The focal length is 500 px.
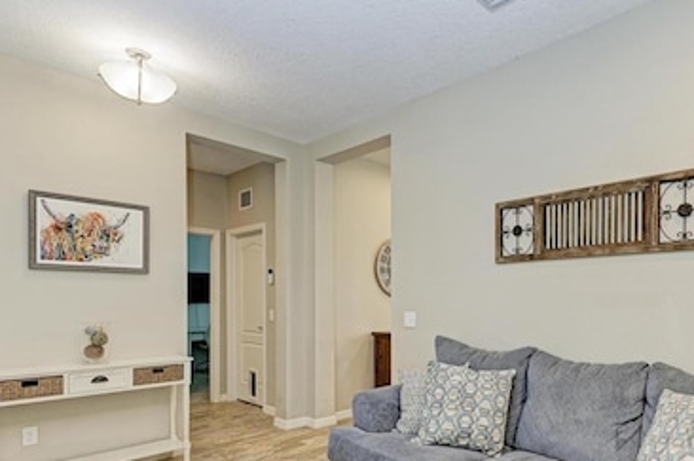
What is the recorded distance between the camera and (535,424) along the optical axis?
2258 mm

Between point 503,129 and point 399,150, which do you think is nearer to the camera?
point 503,129

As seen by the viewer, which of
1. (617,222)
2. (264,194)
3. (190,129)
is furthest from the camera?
(264,194)

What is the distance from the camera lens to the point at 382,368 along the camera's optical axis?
16.6ft

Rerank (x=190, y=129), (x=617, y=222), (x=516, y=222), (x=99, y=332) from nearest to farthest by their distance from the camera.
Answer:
(x=617, y=222) → (x=516, y=222) → (x=99, y=332) → (x=190, y=129)

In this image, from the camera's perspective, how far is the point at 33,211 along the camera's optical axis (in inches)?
147

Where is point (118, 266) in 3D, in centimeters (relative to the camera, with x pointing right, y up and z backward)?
(-157, -30, -397)

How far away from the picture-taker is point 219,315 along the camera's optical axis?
622 centimetres

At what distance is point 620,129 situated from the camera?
250 cm

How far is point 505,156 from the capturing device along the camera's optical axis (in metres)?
3.10

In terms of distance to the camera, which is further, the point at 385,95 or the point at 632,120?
the point at 385,95

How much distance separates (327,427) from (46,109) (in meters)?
3.23

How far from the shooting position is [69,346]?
3723 millimetres

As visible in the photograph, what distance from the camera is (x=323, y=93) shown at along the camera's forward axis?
3932 millimetres

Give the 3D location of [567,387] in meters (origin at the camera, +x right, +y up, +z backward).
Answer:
(1.09, -0.78, -2.22)

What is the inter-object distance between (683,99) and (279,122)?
3.19m

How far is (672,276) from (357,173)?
3.59m

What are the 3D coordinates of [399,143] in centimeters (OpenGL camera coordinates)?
(44, 66, -397)

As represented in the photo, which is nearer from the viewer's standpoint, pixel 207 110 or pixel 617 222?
pixel 617 222

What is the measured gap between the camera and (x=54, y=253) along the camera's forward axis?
3766 mm

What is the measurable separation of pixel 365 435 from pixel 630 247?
1.74m

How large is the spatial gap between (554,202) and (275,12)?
182 cm

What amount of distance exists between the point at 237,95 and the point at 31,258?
175cm
